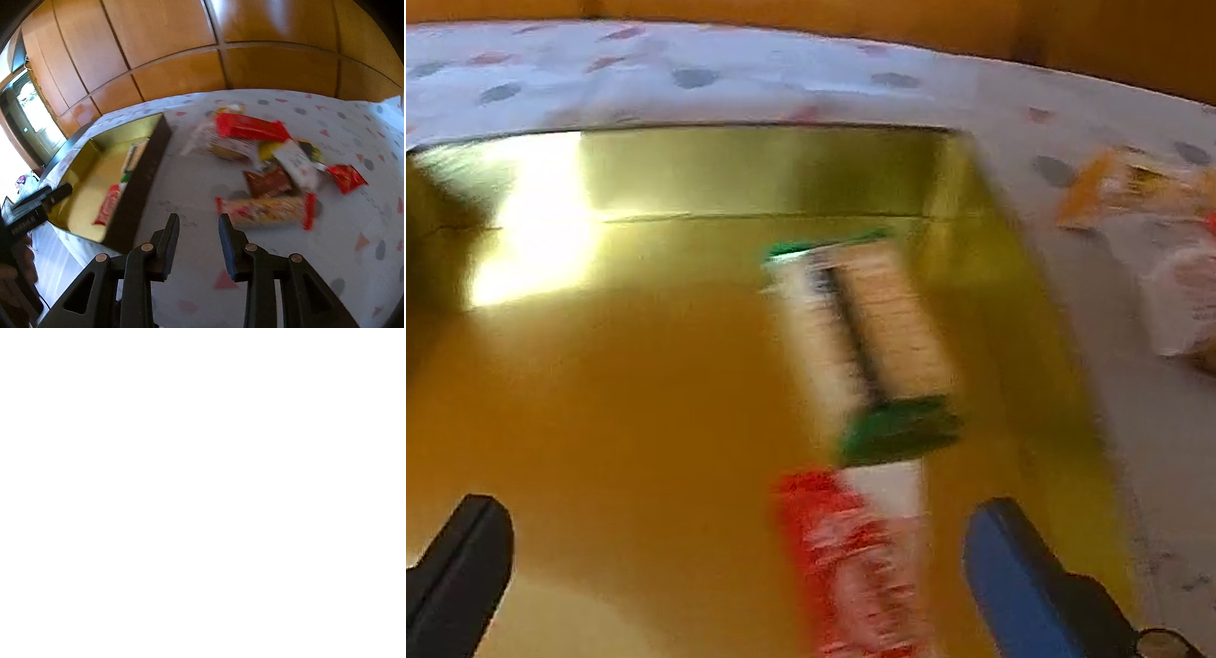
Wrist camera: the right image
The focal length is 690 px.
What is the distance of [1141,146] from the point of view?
17.11 inches

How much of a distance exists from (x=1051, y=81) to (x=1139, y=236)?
0.255m

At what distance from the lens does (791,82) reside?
0.445m

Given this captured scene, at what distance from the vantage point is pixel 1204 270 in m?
0.257

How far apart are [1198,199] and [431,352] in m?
0.386

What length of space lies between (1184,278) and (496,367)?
0.944 ft

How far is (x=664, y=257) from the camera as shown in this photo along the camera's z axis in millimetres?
314

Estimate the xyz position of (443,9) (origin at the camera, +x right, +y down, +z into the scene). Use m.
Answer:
(-0.354, -0.316, 0.556)

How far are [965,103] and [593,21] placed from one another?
0.321 m

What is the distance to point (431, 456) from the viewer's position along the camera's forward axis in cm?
22.9

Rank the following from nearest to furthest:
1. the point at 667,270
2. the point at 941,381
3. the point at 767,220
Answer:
the point at 941,381
the point at 667,270
the point at 767,220

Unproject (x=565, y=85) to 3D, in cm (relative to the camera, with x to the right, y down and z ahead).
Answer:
(-16.6, -16.8, 43.1)

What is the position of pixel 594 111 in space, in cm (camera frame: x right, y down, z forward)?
(-13.5, -13.7, 40.5)

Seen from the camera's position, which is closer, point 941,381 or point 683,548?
point 683,548

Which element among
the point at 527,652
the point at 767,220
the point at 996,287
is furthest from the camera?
the point at 767,220

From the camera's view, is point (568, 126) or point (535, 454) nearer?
point (535, 454)

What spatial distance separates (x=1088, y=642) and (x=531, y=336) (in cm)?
25.4

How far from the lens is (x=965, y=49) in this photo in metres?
0.540

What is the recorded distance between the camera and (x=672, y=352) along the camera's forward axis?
27.6cm

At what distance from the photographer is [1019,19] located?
0.513m

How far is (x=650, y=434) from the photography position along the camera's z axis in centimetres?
24.7

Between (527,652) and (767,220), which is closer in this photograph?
(527,652)

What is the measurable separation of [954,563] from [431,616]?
0.582ft
